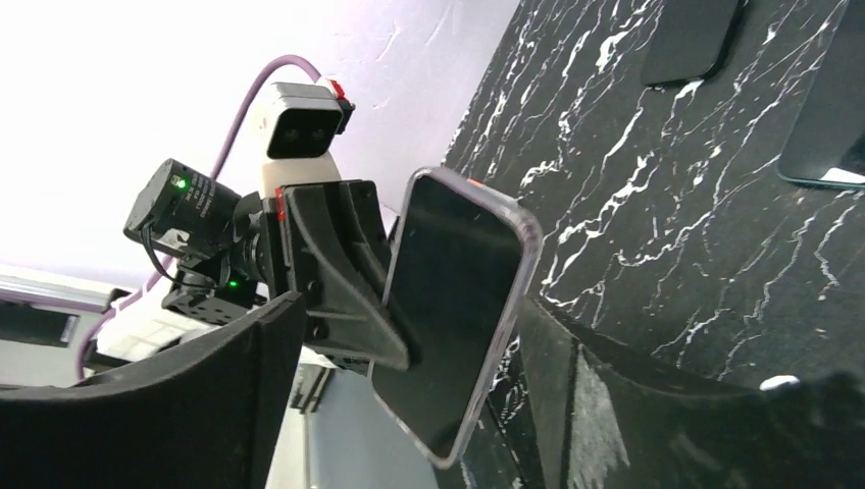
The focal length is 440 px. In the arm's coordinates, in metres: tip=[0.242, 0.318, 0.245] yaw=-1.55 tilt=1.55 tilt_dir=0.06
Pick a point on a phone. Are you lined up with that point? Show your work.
Phone: at (454, 306)
Where the gripper would land if lowered straight down: (777, 401)
Gap right in the image ≈ -0.037 m
Gap up in the image ≈ 0.029 m
Image right, in the arm's axes = (cos(yaw), sin(yaw)) = (cos(-1.55), sin(-1.55)) = (0.021, -1.000)
Image up, in the arm's axes = (-sin(yaw), cos(yaw)) = (1.000, 0.021)
Move = gap right × image right + gap up × image up = -0.037 × (0.021, -1.000) + 0.029 × (1.000, 0.021) = (0.028, 0.038) m
New position = tip + move = (0.242, 0.318) + (0.028, 0.038) = (0.270, 0.356) m
Length of the move = √(0.028² + 0.038²) = 0.047 m
Lined up (within 0.02 m)? 0.047 ≥ 0.02, so no
